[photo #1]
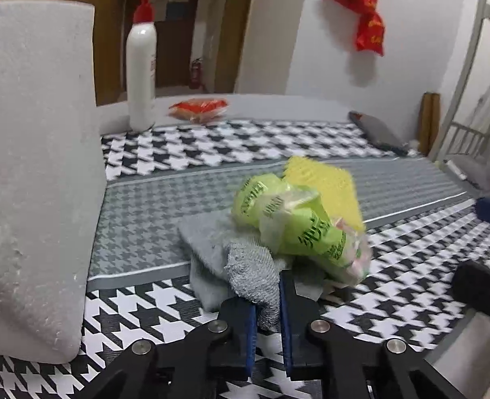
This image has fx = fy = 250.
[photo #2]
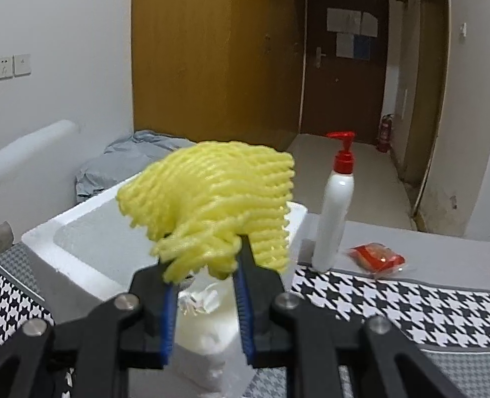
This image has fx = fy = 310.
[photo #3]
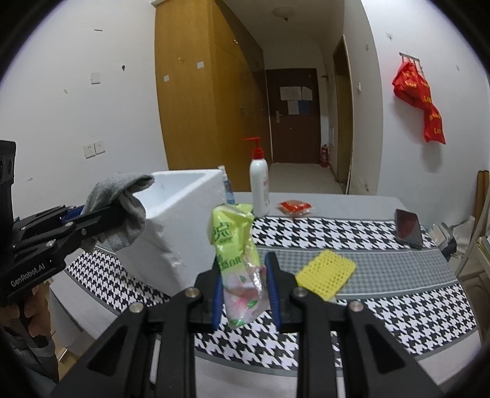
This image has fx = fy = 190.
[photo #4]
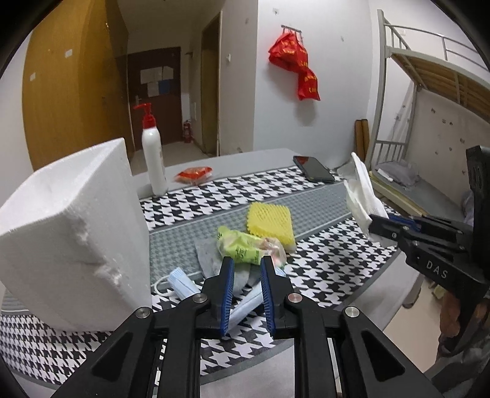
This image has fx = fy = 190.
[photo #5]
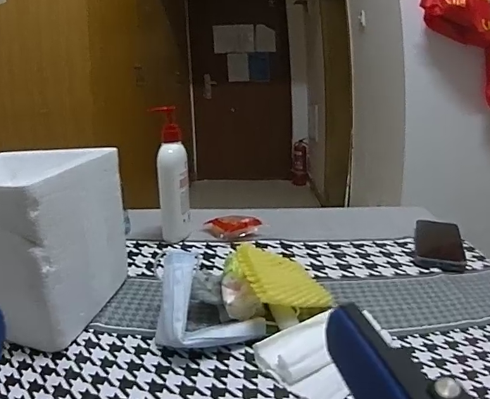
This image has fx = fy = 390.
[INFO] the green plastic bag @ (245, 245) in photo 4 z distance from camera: 0.21 metres
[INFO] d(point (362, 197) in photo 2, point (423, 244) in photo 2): 1.98 metres
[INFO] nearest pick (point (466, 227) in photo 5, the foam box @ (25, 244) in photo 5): the foam box @ (25, 244) in photo 5
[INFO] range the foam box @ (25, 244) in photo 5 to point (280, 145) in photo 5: 3.92 metres
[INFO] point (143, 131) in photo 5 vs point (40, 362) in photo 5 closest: point (40, 362) in photo 5
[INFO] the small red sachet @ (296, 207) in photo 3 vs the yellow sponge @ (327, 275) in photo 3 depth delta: 0.21 metres
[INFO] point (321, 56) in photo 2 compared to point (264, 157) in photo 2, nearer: point (264, 157) in photo 2
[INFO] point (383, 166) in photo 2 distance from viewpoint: 3.01 metres
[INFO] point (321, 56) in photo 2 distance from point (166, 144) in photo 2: 2.76 metres
